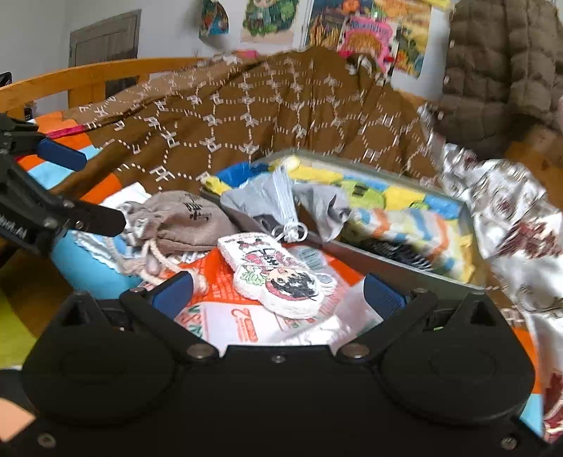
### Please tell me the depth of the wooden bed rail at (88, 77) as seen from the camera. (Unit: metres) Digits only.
0.446

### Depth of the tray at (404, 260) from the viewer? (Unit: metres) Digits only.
0.261

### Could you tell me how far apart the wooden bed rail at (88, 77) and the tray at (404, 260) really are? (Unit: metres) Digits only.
0.779

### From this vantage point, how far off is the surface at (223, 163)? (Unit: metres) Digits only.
0.431

